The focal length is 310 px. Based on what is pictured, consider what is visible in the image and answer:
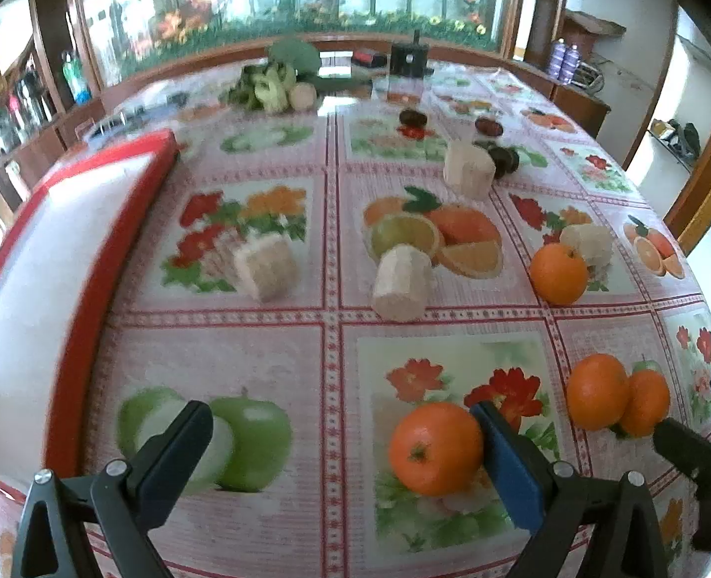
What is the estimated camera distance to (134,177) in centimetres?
21.8

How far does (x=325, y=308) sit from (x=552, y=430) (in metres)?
0.127

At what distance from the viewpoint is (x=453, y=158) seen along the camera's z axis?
0.190 metres

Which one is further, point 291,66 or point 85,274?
point 291,66

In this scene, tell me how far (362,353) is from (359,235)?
0.073 metres

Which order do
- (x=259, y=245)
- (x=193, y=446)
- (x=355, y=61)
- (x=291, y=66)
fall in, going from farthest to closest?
(x=355, y=61)
(x=291, y=66)
(x=259, y=245)
(x=193, y=446)

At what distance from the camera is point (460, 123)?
0.954 feet

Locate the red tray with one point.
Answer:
[21, 280]

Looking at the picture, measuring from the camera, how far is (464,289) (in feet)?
0.511

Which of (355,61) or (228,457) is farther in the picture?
(355,61)

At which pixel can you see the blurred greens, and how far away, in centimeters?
(269, 83), 26.6 centimeters

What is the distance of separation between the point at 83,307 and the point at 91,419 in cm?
5.7

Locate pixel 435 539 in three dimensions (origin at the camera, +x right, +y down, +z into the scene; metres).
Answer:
(0.033, 0.095, 0.085)

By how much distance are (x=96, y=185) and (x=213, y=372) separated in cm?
27.0

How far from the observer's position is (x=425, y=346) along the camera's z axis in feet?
0.446

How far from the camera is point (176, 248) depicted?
0.544 feet

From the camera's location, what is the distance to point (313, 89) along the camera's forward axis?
27.4cm

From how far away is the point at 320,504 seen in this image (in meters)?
0.093

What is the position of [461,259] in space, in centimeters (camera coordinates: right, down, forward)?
(6.1, -1.8, 16.9)
